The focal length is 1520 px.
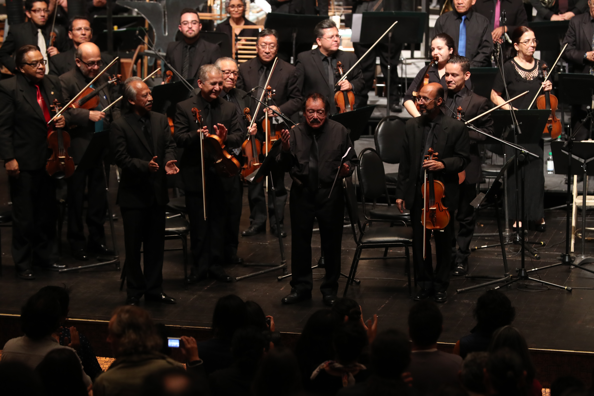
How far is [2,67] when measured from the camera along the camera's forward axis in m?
20.9

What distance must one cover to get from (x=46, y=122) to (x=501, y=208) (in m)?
5.84

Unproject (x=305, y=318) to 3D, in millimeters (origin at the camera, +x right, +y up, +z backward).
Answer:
(60, -819, -10328)

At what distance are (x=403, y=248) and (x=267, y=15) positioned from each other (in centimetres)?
366

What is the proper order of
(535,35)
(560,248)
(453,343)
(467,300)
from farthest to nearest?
(535,35) > (560,248) > (467,300) > (453,343)

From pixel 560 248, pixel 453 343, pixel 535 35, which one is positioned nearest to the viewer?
pixel 453 343

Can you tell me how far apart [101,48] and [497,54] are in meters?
6.59

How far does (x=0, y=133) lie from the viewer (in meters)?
11.7

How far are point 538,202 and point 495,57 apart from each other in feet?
4.69

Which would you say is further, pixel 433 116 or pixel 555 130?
pixel 555 130

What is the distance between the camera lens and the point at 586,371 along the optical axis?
901 centimetres

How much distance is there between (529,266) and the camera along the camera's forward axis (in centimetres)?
1240

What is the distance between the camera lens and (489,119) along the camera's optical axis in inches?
473

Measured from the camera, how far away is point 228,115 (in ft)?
38.3

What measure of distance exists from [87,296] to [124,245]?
2.37m

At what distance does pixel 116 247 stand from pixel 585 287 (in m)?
4.08

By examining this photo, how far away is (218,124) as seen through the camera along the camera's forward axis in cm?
1117

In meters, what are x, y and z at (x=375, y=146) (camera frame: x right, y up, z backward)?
(0.75, 0.49, -14.39)

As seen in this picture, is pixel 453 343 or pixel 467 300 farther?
pixel 467 300

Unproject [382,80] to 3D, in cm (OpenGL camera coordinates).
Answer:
(114, 157, -2023)

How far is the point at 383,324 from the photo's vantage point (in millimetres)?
10062

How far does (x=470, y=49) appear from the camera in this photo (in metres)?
15.6

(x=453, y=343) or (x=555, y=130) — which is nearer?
(x=453, y=343)
